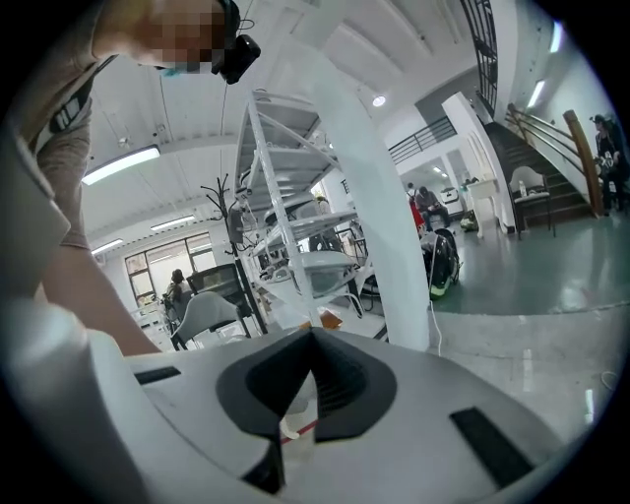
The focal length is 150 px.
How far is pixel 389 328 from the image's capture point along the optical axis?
0.802 m

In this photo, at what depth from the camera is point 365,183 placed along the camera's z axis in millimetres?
704

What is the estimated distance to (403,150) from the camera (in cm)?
442.5

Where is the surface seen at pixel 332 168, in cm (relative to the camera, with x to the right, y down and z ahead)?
(13.9, -61.4, 101.9)

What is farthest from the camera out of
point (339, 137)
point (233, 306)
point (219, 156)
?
point (219, 156)

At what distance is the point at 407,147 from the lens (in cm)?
426.7

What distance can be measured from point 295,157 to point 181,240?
551.3 centimetres

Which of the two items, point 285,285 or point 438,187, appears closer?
point 285,285

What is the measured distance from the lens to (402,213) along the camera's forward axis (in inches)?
27.18

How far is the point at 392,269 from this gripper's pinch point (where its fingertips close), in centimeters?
73.7

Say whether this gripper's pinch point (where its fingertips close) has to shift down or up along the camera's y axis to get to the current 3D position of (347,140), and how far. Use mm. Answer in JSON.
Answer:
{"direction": "up", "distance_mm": 661}

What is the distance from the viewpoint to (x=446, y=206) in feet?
10.777

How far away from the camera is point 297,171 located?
3.202 feet

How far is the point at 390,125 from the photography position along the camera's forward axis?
434.9 centimetres

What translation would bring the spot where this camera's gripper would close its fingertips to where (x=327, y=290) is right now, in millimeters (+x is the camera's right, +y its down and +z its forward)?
(78, 151, 642)

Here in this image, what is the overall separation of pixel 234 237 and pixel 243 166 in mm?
716

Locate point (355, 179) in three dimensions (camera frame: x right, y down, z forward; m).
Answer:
(0.228, -0.386, 0.740)

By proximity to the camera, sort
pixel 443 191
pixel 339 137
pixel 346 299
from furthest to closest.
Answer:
pixel 443 191
pixel 346 299
pixel 339 137

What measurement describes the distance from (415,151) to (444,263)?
572.4 centimetres

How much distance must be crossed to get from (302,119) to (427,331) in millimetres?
1686

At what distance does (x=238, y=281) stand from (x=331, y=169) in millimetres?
1302

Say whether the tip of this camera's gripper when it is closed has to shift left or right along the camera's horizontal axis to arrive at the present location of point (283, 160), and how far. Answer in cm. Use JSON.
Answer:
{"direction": "left", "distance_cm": 17.0}

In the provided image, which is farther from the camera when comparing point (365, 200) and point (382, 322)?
point (382, 322)

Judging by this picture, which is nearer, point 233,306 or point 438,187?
point 233,306

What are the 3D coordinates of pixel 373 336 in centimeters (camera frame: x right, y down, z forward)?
(39.3, 55.7, 85.9)

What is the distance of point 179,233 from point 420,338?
6162mm

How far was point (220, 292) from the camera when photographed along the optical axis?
1.266 metres
